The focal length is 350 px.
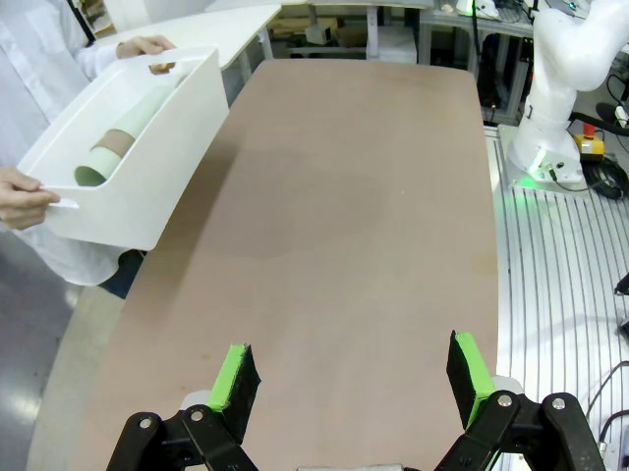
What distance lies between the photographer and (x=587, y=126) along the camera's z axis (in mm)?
749

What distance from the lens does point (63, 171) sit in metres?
0.443

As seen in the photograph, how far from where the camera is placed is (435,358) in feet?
1.507

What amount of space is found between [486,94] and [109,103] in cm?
217.6

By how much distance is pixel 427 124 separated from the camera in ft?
2.382

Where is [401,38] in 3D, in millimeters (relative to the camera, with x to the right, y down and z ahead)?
(502, -1351, 1915)

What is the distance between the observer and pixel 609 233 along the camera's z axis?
681 millimetres

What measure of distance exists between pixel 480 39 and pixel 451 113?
1.325 metres

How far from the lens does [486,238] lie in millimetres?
554

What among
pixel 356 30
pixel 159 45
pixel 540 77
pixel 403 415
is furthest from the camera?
pixel 356 30

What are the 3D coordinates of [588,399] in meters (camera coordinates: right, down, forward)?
(0.504, 0.276, 0.498)

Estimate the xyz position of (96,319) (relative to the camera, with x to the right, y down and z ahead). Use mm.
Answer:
(-1149, 336, 1551)

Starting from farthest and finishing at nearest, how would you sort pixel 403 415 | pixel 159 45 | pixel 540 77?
pixel 540 77
pixel 159 45
pixel 403 415

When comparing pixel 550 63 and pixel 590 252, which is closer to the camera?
pixel 550 63

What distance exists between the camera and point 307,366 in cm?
47.4

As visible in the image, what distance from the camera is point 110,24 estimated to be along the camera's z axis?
1.595m

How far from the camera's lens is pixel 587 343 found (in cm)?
55.6

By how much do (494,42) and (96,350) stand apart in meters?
3.034

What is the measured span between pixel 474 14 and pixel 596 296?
1481 mm

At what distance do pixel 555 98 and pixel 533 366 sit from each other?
0.562m

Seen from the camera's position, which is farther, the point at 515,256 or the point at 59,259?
the point at 515,256

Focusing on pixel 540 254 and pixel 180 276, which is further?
pixel 540 254

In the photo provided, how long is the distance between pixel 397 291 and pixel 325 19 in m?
3.356
